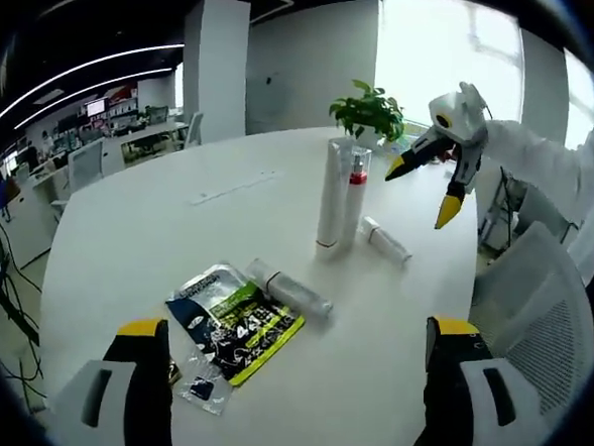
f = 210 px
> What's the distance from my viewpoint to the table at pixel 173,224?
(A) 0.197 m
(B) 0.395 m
B
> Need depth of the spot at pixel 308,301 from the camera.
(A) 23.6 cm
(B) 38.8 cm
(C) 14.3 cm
A
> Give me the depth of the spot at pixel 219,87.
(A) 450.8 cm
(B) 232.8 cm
B
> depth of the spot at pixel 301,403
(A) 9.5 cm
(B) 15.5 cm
B
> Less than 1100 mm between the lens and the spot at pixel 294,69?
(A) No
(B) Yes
A
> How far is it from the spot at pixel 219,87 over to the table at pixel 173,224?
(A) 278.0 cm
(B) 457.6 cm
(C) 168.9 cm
A
